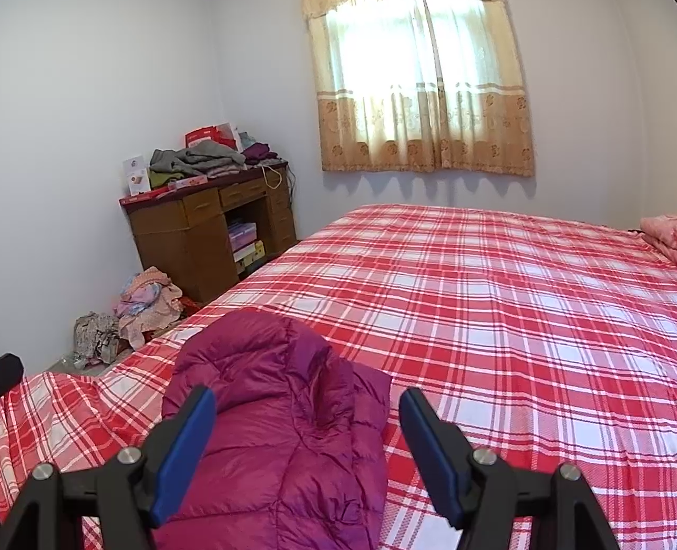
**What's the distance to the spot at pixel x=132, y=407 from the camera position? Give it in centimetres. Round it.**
37 centimetres

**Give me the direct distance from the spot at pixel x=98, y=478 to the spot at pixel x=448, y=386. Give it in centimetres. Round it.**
41 centimetres

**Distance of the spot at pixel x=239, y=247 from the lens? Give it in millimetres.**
2100 millimetres

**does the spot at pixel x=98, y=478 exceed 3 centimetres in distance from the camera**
yes

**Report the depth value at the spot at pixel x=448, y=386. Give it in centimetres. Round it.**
39 centimetres

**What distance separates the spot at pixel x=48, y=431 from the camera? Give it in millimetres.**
297 millimetres

